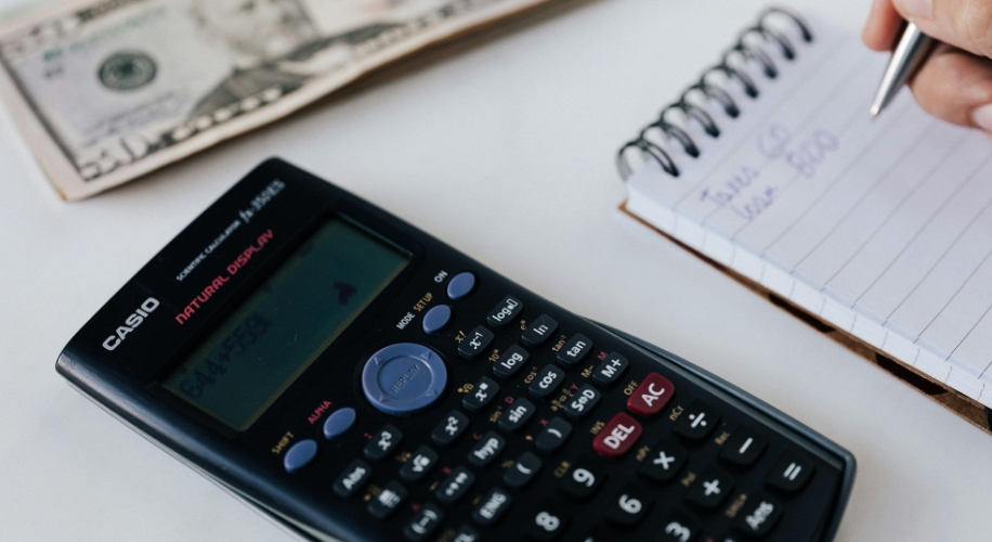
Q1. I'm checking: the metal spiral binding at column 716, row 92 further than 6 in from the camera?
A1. yes

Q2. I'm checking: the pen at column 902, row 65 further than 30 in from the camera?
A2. no

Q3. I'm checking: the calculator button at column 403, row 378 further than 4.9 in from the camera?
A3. yes

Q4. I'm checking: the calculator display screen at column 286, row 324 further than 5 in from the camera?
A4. yes

